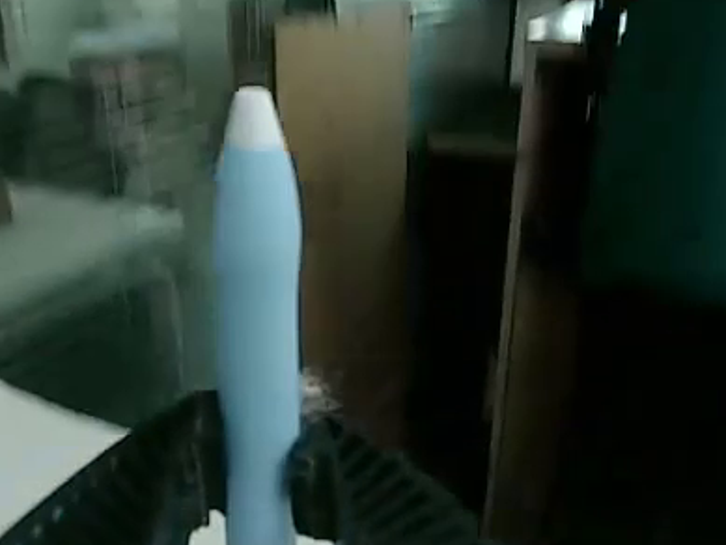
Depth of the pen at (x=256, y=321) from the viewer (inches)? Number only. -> 4.7
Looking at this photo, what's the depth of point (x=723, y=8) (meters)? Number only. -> 0.845
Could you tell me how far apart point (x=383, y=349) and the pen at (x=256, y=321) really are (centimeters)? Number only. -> 144.4
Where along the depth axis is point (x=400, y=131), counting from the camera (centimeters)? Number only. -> 150.9
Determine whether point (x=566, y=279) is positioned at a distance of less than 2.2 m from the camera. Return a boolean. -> true
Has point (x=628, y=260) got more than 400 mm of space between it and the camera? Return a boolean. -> true
